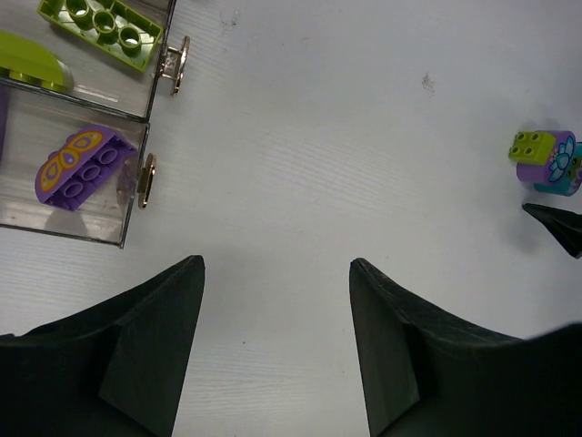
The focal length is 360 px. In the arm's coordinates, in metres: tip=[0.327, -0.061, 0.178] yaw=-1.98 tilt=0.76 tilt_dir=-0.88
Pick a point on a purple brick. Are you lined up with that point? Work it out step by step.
Purple brick: at (82, 166)
Going straight down, the gripper lands at: (204, 205)
Offset right in the image: about -0.081 m
Offset up in the image: about 0.037 m
Image right, in the arm's axes = (cos(yaw), sin(yaw)) = (cos(-1.98), sin(-1.98)) = (-0.398, -0.917)
Image up, in the arm's axes = (-sin(yaw), cos(yaw)) = (0.917, -0.398)
Move = offset right * image right + offset up * image up = -0.081 * (-0.398, -0.917) + 0.037 * (0.917, -0.398) = (0.066, 0.060) m
New position = tip + move = (0.327, -0.061) + (0.066, 0.060) = (0.393, -0.001) m
Length of the move = sqrt(0.066^2 + 0.060^2) = 0.089 m
Lined up (within 0.02 m)? 0.089 >= 0.02, so no
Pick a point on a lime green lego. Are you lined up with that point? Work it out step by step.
Lime green lego: at (532, 147)
Going straight down, the gripper lands at: (204, 205)
Offset right in the image: about 0.348 m
Offset up in the image: about 0.046 m
Image right, in the arm's axes = (cos(yaw), sin(yaw)) = (cos(-1.98), sin(-1.98)) = (-0.398, -0.917)
Image up, in the arm's axes = (-sin(yaw), cos(yaw)) = (0.917, -0.398)
Move = offset right * image right + offset up * image up = 0.348 * (-0.398, -0.917) + 0.046 * (0.917, -0.398) = (-0.096, -0.337) m
New position = tip + move = (0.327, -0.061) + (-0.096, -0.337) = (0.231, -0.398) m
Length of the move = sqrt((-0.096)^2 + (-0.337)^2) = 0.350 m
Lined up (within 0.02 m)? 0.350 >= 0.02, so no
